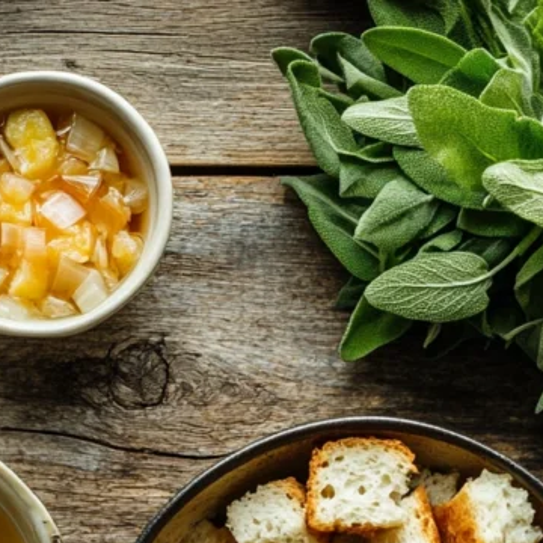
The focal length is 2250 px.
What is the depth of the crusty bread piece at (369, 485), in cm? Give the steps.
Opposite edges: (308, 473), (417, 473)
Physical span ≈ 3.6 cm
Span in pixels = 417 − 308 = 109 px
Depth = focal length × physical span / span in pixels = 2250 × 3.6 / 109 = 74.3 cm
